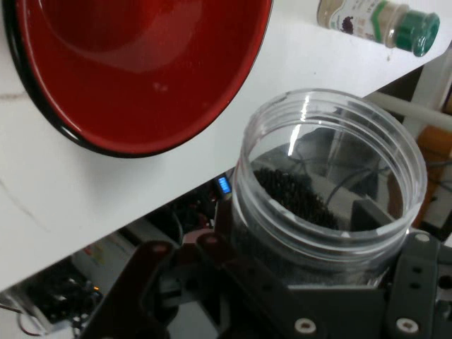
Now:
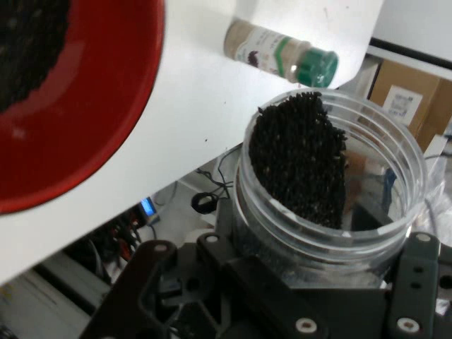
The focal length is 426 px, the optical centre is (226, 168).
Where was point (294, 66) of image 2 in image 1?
[392, 30]
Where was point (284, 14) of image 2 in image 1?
out of view
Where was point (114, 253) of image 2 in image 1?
[194, 227]
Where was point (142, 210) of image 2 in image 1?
[219, 188]
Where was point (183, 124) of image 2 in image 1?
[274, 93]
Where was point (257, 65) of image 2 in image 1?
[352, 31]
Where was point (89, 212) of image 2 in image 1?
[188, 172]
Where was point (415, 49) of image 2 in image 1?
out of view
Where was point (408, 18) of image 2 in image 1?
out of view
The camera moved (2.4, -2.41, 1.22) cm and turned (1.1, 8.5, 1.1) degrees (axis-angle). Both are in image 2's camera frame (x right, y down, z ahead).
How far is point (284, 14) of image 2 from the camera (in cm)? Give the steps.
Same point in image 1: out of view, so can't triangulate
Estimated depth ≈ 48.3 cm
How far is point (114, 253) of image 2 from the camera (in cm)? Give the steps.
Same point in image 1: (194, 227)
Lens distortion: small
With the camera's turn undone = (194, 227) rotated by (-1.1, -8.5, -1.1) degrees = (130, 238)
Parallax in x = 130 − 114 = 16 px
Pixels from centre = 130 − 226 = -96 px
Depth = (focal length × move right − pixels from centre × move ahead) ÷ parallax = (426 × 2.4 − (-96) × 1.22) ÷ 16 = (1022.4 − (-117.12)) ÷ 16 = 1139.52 ÷ 16 = 71.2 cm
